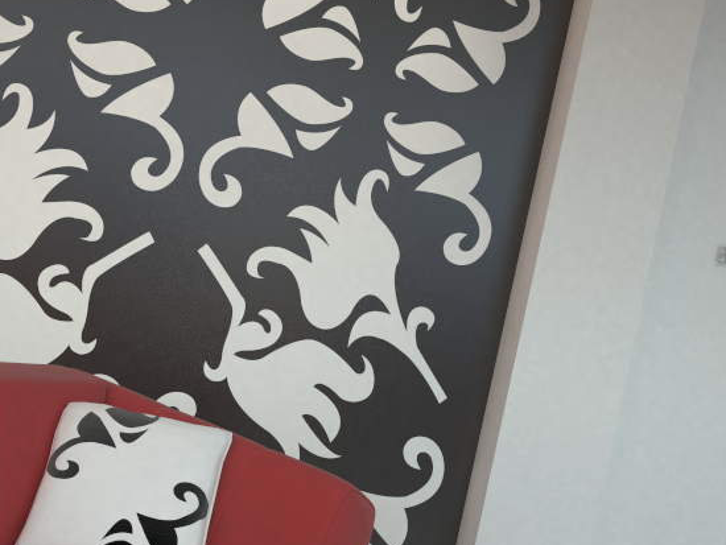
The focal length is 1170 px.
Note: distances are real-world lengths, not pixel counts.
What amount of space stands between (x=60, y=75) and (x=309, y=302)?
1.14 metres

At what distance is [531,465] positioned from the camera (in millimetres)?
3999

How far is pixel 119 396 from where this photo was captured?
117 inches

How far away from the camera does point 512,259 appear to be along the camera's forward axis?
4165mm

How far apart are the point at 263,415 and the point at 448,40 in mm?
1454

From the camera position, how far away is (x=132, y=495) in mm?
2595

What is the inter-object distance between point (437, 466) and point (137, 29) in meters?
1.83

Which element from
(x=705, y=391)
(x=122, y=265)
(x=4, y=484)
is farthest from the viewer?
(x=705, y=391)

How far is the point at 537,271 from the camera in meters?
3.98

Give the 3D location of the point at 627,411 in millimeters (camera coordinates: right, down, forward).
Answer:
(950, 494, 4266)

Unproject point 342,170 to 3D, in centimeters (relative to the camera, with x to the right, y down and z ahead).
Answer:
(-7, -35, 405)

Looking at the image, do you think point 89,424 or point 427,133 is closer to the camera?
point 89,424

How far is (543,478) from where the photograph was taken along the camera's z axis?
401 cm

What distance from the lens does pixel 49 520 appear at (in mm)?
2559

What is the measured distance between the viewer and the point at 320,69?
4.02m

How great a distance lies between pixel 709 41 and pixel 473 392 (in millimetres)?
1550

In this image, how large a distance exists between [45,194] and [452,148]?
55.2 inches

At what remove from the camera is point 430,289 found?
4118mm

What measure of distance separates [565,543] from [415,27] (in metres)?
1.84

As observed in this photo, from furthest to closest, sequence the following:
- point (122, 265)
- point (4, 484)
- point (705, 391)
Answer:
point (705, 391), point (122, 265), point (4, 484)

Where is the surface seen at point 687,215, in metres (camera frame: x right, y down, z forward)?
(1.18, -0.21, 4.28)

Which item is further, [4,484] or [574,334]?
[574,334]

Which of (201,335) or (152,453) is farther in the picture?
(201,335)
